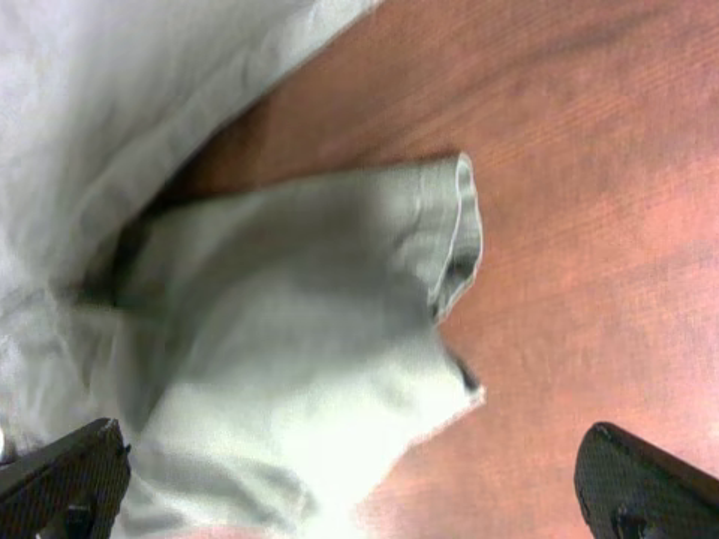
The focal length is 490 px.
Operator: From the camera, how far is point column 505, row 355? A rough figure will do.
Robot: 26cm
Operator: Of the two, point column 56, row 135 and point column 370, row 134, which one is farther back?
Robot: Point column 56, row 135
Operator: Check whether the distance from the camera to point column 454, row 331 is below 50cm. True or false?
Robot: True
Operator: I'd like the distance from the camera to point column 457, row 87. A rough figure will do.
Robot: 25cm
